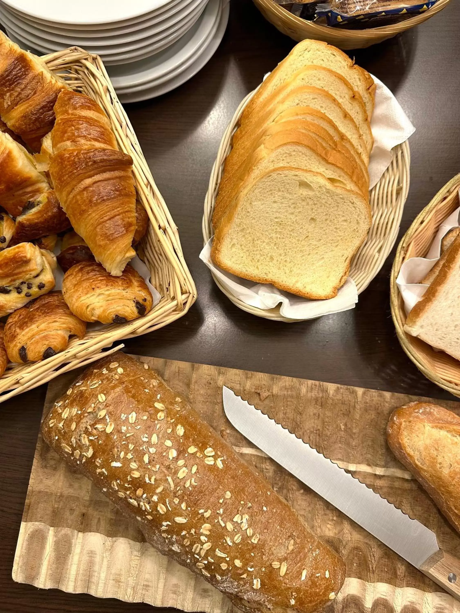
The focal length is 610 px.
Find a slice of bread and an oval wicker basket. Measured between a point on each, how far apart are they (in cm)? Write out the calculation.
Slice of bread: at (292, 232), depth ≈ 48.5 cm
Oval wicker basket: at (376, 235), depth ≈ 49.3 cm
Gap across the image ≈ 7.0 cm
Depth gap = 49.3 − 48.5 = 0.8 cm
Distance = √(gap across the image² + depth gap²) = √(7.0² + 0.8²) = 7.0 cm
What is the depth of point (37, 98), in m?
0.444
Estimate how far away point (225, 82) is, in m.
0.543
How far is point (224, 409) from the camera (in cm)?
49.2
